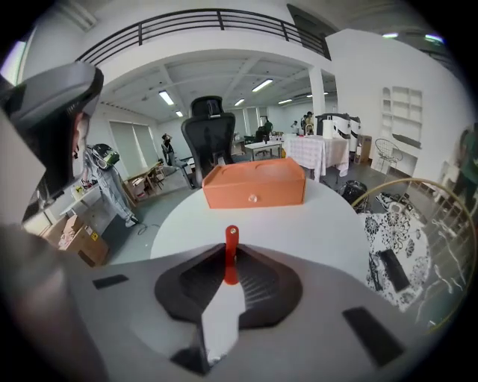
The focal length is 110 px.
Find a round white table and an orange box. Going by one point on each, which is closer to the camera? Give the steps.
Round white table: at (306, 224), depth ≈ 19.2 cm
Orange box: at (255, 184), depth ≈ 23.8 cm
Comparison: 19.2 < 23.8
Closer to the camera: round white table
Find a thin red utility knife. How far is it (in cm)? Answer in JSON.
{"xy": [231, 256], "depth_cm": 9.8}
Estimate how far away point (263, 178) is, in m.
0.243
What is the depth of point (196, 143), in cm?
83.0
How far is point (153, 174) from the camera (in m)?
3.396
